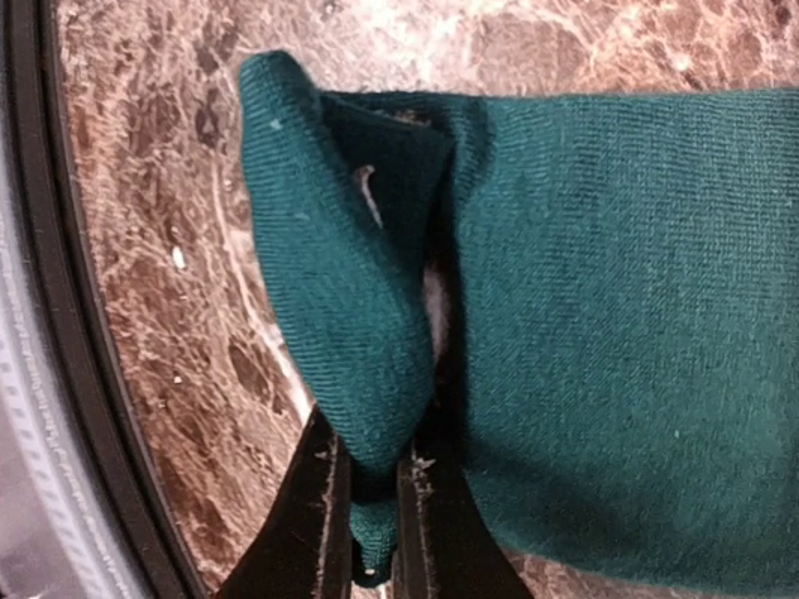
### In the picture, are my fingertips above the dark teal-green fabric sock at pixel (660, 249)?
No.

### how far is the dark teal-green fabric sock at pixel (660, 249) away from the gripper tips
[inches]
Around 2.0 inches.

